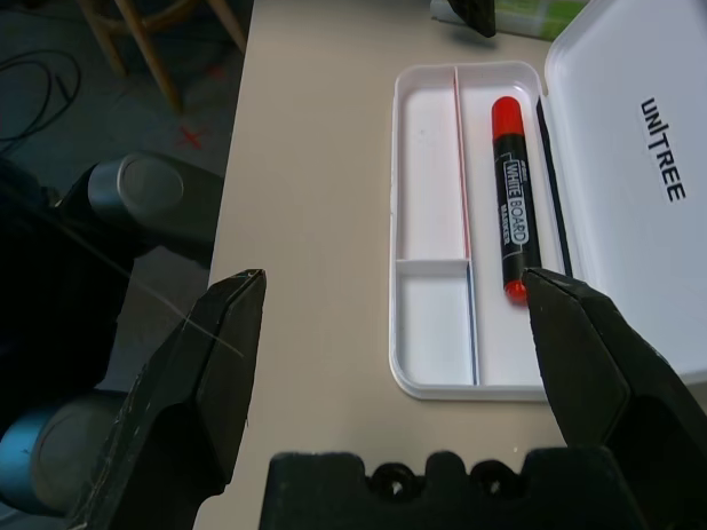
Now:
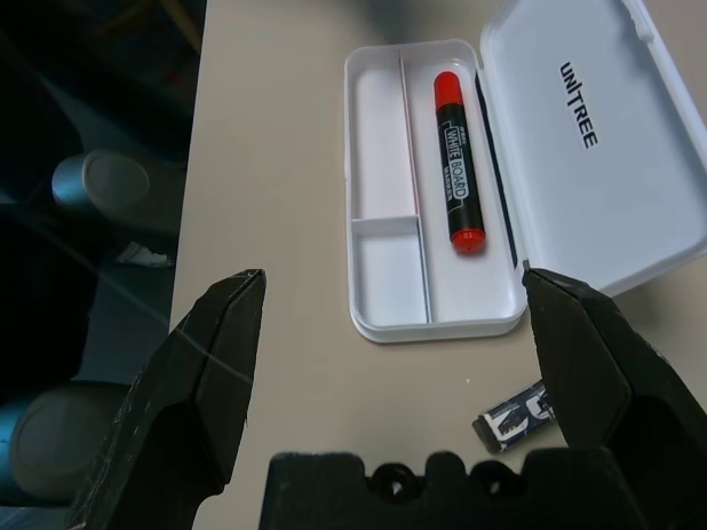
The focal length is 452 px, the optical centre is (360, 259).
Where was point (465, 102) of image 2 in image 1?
[526, 133]
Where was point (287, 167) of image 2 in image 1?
[328, 194]
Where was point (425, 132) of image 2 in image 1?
[479, 163]
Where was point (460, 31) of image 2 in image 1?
[523, 52]
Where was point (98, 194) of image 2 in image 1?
[132, 198]
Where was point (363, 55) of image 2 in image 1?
[415, 73]
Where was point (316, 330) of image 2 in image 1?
[351, 379]
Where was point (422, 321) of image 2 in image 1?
[468, 381]
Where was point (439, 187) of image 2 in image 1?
[493, 228]
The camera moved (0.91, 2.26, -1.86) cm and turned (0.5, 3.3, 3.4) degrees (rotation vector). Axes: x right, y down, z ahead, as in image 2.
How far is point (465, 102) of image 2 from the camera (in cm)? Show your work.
In image 1: (526, 133)
Lens distortion: small
Corrected for the turn = (526, 133) rotated by (-0.5, -3.3, -3.4) degrees = (489, 131)
Shift in y = 131 − 102 = 29 px
Pixels from centre = 131 − 259 = -128 px
Depth = (focal length × move down − pixels from centre × move ahead) ÷ shift = (452 × 2.26 − (-128) × (-1.86)) ÷ 29 = (1021.52 − 238.08) ÷ 29 = 783.44 ÷ 29 = 27.0 cm
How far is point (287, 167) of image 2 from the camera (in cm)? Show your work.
In image 1: (328, 194)
Lens distortion: small
Corrected for the turn = (328, 194) rotated by (-0.5, -3.3, -3.4) degrees = (298, 200)
Shift in y = 200 − 167 = 33 px
Pixels from centre = 200 − 259 = -59 px
Depth = (focal length × move down − pixels from centre × move ahead) ÷ shift = (452 × 2.26 − (-59) × (-1.86)) ÷ 33 = (1021.52 − 109.74) ÷ 33 = 911.78 ÷ 33 = 27.6 cm
